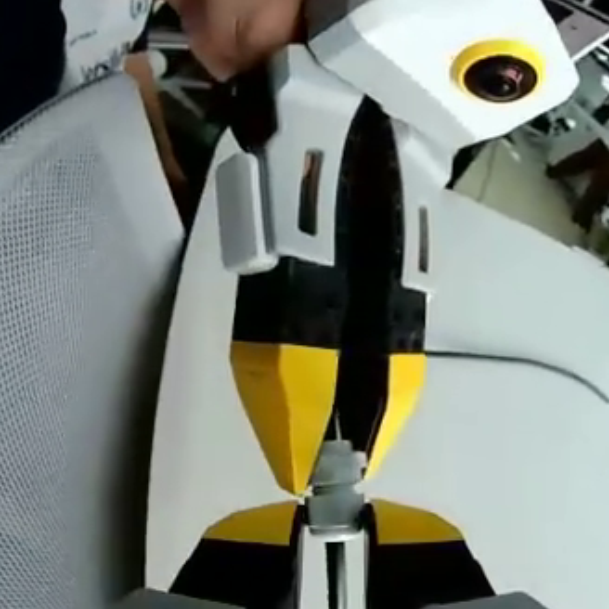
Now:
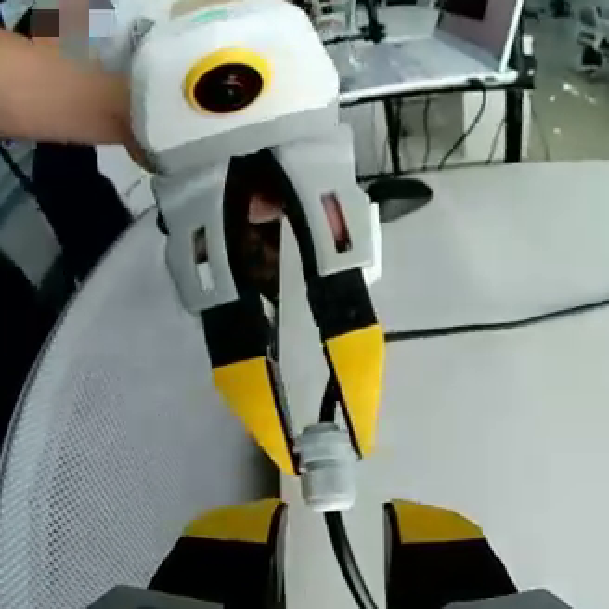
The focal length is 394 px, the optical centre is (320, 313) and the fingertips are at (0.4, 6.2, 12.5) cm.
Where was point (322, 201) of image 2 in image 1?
[419, 212]
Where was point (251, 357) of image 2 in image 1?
[327, 346]
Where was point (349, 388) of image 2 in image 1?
[390, 414]
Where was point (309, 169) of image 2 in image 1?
[417, 172]
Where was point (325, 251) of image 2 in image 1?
[411, 264]
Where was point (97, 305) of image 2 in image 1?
[26, 160]
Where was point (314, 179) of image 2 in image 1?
[419, 186]
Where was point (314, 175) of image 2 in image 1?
[420, 182]
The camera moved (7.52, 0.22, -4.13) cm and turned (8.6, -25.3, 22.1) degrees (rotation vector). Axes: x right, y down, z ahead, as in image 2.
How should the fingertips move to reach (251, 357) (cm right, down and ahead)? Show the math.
Same point in image 1: (327, 346)
Lens distortion: small
With the camera's turn undone = (327, 346) rotated by (-8.6, 25.3, -22.1) degrees = (540, 371)
Disparity in x = 540 - 251 = 289 px
Pixels from centre = 540 - 320 = 220 px
Depth = (focal length · move right - pixels from centre · move ahead) / disparity = (394 · 7.52 - 220 · (-4.13)) / 289 = (2962.88 - (-908.6)) / 289 = 3871.48 / 289 = 13.4 cm
Right of the camera = (x - centre x) · depth / focal length = (251 - 320) · 13.4 / 394 = -2.3 cm
Down from the camera = (y - centre y) · depth / focal length = (357 - 313) · 13.4 / 394 = 1.5 cm
Offset = (right, down, depth) - fingertips = (-2.3, 1.5, 13.4) - (0.4, 6.2, 12.5) = (-2.7, -4.7, 0.9) cm
Is that point where the fingertips would close? no
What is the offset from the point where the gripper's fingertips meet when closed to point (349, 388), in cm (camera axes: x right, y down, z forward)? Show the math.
Same point in image 1: (390, 414)
Lens distortion: small
With the camera's turn undone = (390, 414) rotated by (-8.6, 25.3, -22.1) degrees = (667, 428)
Disparity in x = 667 - 349 = 318 px
Pixels from centre = 667 - 320 = 347 px
Depth = (focal length · move right - pixels from centre · move ahead) / disparity = (394 · 7.52 - 347 · (-4.13)) / 318 = (2962.88 - (-1433.11)) / 318 = 4395.99 / 318 = 13.8 cm
Right of the camera = (x - centre x) · depth / focal length = (349 - 320) · 13.8 / 394 = 1.0 cm
Down from the camera = (y - centre y) · depth / focal length = (388 - 313) · 13.8 / 394 = 2.6 cm
Offset = (right, down, depth) - fingertips = (1.0, 2.6, 13.8) - (0.4, 6.2, 12.5) = (0.6, -3.6, 1.3) cm
Is that point where the fingertips would close? no
